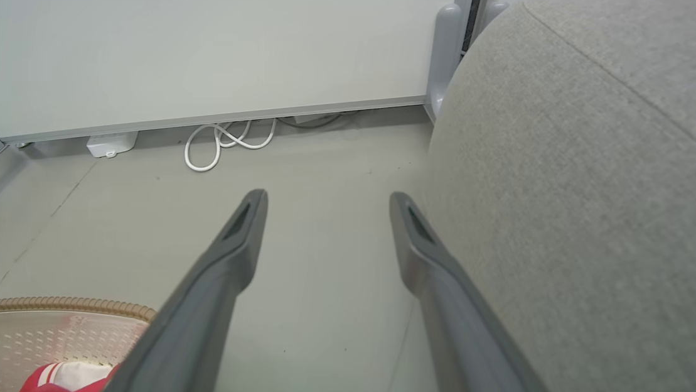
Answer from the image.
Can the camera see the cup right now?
no
Estimate the distance that separates the point at [236, 282] and the rounded seat located at [591, 211]. Answer "not visible" if you can't see it.
approx. 0.141m
What's the depth to the point at [344, 371]?
approx. 0.368m
